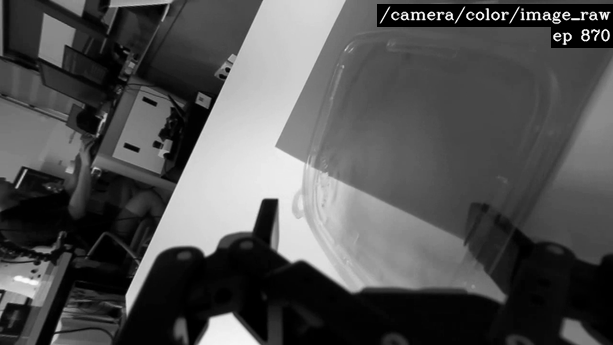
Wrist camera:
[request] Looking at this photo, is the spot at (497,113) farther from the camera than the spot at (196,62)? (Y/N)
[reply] N
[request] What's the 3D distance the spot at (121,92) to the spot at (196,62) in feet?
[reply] They're about 1.8 feet apart.
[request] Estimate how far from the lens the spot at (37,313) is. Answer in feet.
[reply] The spot at (37,313) sits about 4.5 feet away.
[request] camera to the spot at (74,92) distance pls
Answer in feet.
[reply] That's 7.4 feet.
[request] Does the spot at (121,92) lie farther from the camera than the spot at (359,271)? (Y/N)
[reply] Y
